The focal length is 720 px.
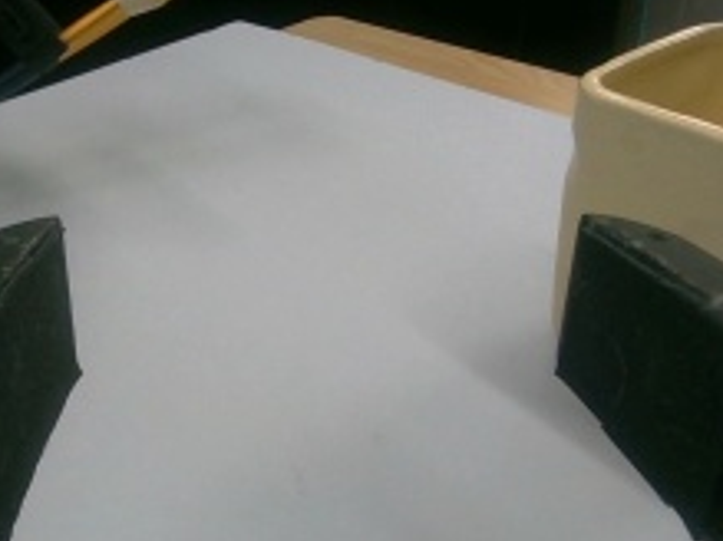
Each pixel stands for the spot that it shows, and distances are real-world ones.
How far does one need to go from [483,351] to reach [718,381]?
0.22 meters

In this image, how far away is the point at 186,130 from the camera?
0.50m

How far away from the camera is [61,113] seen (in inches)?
21.40

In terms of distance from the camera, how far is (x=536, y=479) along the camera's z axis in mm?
249

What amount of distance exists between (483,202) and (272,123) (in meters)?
0.18

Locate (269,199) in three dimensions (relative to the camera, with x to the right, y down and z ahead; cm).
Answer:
(-5.5, -4.1, 41.6)

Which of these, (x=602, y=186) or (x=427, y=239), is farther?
(x=427, y=239)

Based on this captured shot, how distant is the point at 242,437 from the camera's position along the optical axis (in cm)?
26.9

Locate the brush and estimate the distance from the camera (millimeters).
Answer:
(117, 1), 371 millimeters

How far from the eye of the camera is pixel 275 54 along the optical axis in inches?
24.27

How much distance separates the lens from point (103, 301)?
0.34 metres

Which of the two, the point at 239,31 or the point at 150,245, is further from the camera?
the point at 239,31

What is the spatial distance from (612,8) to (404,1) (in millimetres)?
417

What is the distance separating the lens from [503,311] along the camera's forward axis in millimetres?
321

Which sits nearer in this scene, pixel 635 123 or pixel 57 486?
pixel 635 123

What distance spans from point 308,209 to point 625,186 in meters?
0.20

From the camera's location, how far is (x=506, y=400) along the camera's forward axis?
27.8 cm

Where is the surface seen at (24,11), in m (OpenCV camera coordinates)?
(-0.176, -0.136, 0.358)
